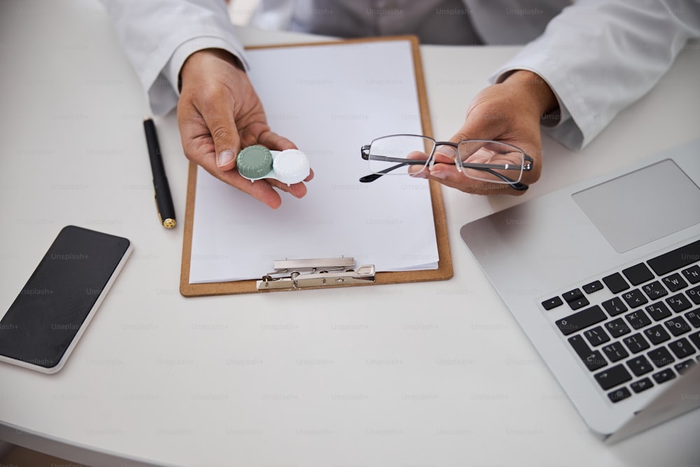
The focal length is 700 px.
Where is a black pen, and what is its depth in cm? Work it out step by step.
Location: (159, 177)
Endpoints: (148, 118), (170, 227)
Apparent size = √((170 - 148)² + (227 - 118)²) = 111 px
Real size ≈ 10.2 cm
Depth = focal length · real size / apparent size = 700 · 10.2 / 111 = 64.3 cm
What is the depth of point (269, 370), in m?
0.557
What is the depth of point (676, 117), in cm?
67.3
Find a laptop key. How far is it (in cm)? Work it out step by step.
Location: (580, 320)
Endpoints: (558, 328), (603, 311)
Apparent size = √((603 - 558)² + (328 - 311)²) = 48 px
Real size ≈ 3.7 cm
Depth = focal length · real size / apparent size = 700 · 3.7 / 48 = 54.0 cm
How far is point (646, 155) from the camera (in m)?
0.649
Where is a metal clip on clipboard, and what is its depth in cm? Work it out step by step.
Location: (316, 274)
Endpoints: (255, 283), (373, 270)
Apparent size = √((373 - 255)² + (283 - 270)²) = 119 px
Real size ≈ 9.9 cm
Depth = focal length · real size / apparent size = 700 · 9.9 / 119 = 58.2 cm
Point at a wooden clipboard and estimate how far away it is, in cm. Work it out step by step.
Location: (379, 277)
Endpoints: (180, 292), (432, 132)
Apparent size = √((432 - 180)² + (292 - 132)²) = 299 px
Real size ≈ 25.6 cm
Depth = focal length · real size / apparent size = 700 · 25.6 / 299 = 59.9 cm
